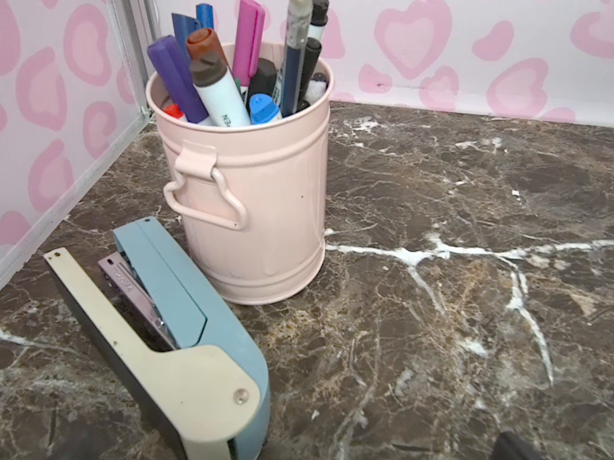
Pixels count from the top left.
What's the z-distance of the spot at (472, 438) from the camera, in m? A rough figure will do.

Approximately 0.20 metres

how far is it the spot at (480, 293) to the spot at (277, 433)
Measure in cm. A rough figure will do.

Approximately 15 centimetres

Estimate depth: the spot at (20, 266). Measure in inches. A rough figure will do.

Approximately 11 inches

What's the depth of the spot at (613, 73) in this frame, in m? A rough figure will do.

Approximately 0.40 metres

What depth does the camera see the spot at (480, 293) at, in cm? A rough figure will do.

Approximately 26 centimetres

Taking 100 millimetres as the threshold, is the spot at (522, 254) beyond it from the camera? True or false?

True

